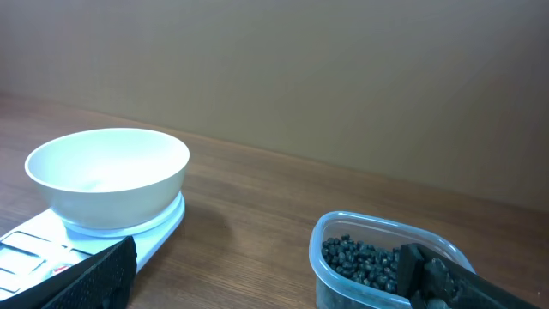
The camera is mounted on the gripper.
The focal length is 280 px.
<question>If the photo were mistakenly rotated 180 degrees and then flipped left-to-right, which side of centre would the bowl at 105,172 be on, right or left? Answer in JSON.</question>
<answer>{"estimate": "left"}</answer>
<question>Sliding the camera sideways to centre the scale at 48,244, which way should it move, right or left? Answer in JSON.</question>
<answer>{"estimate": "left"}</answer>
